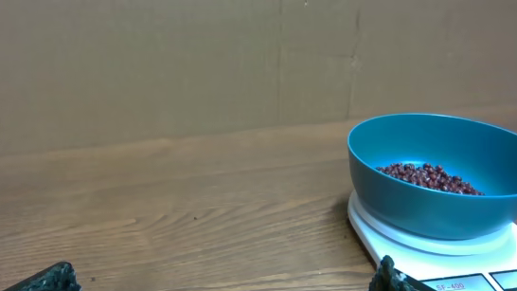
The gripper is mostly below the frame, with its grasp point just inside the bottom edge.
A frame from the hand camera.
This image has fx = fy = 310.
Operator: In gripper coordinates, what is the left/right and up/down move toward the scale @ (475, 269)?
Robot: 0.217 m to the right, 0.123 m down
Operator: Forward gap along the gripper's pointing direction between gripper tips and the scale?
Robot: 0.132 m
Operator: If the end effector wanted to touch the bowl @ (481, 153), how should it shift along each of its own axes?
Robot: 0.270 m to the right, 0.054 m down, 0.231 m forward
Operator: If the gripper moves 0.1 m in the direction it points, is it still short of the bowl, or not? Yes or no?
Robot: yes
